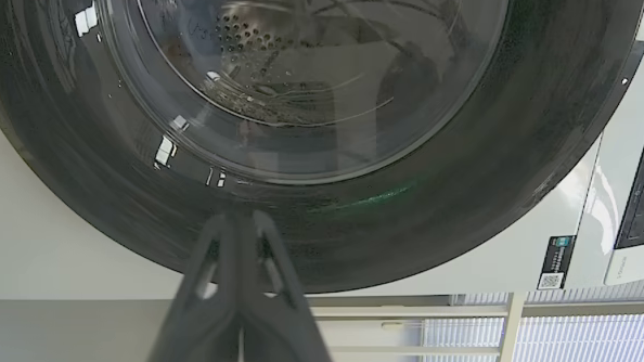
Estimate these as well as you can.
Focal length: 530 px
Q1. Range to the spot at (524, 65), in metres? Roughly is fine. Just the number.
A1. 0.37

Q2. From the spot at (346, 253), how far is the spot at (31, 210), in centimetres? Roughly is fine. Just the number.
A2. 28

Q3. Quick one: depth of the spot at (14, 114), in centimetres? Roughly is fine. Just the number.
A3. 36

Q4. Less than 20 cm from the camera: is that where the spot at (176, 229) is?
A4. nope

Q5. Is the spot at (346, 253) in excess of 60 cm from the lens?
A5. nope

